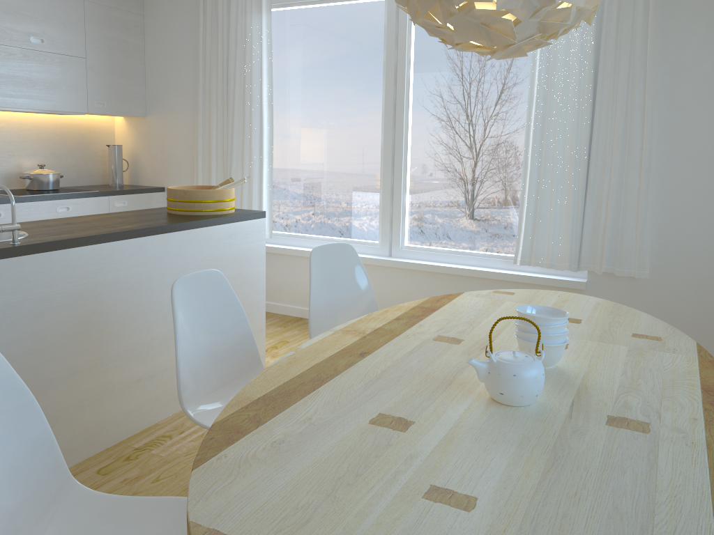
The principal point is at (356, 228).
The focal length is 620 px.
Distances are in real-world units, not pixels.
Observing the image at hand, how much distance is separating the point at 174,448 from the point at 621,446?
2037 millimetres

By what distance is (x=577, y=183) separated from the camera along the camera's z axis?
3682mm

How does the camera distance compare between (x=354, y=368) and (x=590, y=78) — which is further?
(x=590, y=78)

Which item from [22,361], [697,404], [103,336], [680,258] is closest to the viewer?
[697,404]

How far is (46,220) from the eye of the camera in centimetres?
299

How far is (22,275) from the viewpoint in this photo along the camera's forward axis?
7.50 ft

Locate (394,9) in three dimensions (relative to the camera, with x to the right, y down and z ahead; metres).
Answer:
(0.26, -1.52, 4.27)

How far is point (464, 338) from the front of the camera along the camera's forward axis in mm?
2013

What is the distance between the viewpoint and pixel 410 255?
4.42 m

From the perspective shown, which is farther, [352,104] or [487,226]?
[352,104]

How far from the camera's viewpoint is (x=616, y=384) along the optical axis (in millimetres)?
1644

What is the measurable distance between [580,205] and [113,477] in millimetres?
2839

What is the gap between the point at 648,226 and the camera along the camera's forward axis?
11.7ft

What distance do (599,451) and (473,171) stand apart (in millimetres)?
3033

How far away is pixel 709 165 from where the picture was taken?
345 centimetres

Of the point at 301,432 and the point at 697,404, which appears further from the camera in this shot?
the point at 697,404

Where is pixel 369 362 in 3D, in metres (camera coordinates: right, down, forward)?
(0.04, 0.38, 1.77)

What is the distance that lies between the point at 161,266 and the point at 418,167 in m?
2.07

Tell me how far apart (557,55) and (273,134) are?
2.23 meters

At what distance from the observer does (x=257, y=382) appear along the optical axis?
160cm

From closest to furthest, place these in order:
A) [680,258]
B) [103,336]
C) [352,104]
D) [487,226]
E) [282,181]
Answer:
[103,336], [680,258], [487,226], [352,104], [282,181]

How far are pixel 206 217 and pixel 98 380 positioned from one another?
982mm

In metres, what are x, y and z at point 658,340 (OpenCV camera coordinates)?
(0.99, 0.37, 2.03)
